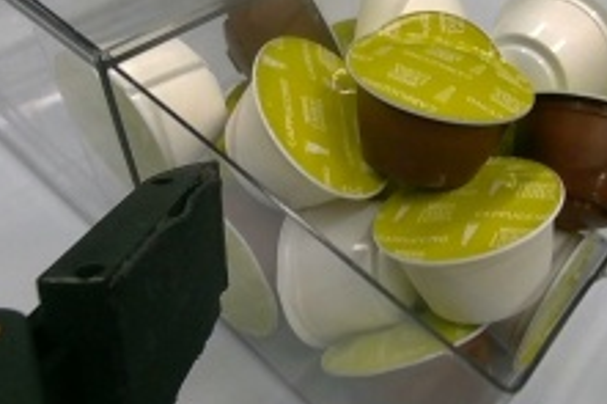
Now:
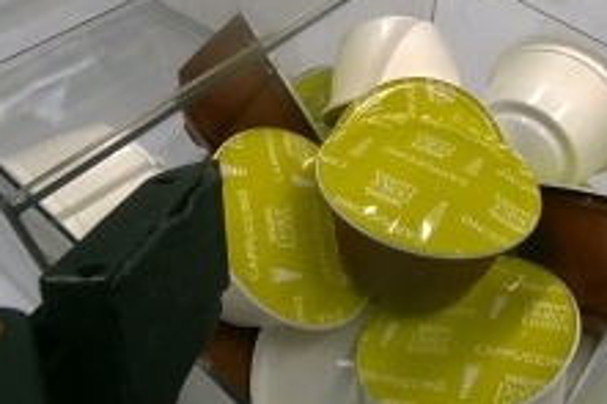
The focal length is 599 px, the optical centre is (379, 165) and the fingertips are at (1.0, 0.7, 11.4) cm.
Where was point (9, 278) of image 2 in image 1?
[57, 198]
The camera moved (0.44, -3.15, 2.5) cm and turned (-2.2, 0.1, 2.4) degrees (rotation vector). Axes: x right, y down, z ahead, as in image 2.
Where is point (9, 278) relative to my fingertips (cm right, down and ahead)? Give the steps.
In image 1: (57, 198)
Lens distortion: small
Corrected for the turn = (57, 198) rotated by (2.2, -0.1, -2.4) degrees = (57, 188)
Shift in y = 188 - 278 = -90 px
Pixels from centre = 188 - 165 = 23 px
Depth = (focal length * move down - pixels from centre * move ahead) / shift = (599 * (-3.15) - 23 * 2.5) / (-90) = (-1886.85 - 57.5) / (-90) = -1944.35 / (-90) = 21.6 cm
Right of the camera ~ -13.5 cm
Down from the camera ~ 4.2 cm
From the fingertips = (right, down, depth) - fingertips = (-13.5, 4.2, 21.6) - (1.0, 0.7, 11.4) = (-14.5, 3.5, 10.2) cm
Is that point where the fingertips would close? no
